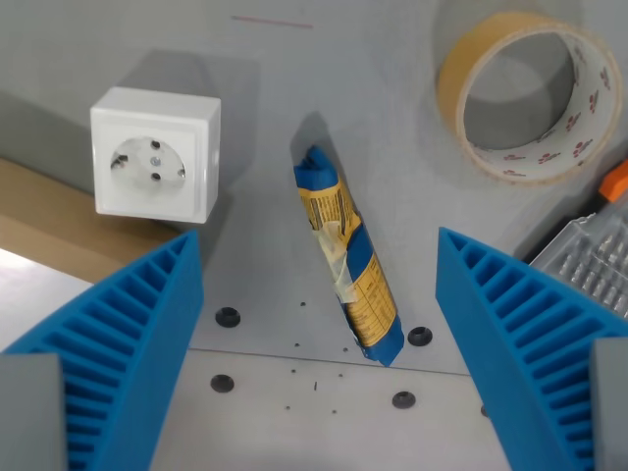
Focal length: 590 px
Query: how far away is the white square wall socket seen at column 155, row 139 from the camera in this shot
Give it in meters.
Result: 0.326 meters.
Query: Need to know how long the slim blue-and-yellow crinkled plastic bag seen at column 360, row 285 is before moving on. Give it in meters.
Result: 0.154 meters.
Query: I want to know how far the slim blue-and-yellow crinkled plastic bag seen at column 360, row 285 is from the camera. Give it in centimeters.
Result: 37.6 centimeters.
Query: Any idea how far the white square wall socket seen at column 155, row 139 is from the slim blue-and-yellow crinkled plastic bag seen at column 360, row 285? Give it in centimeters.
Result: 15.2 centimeters.
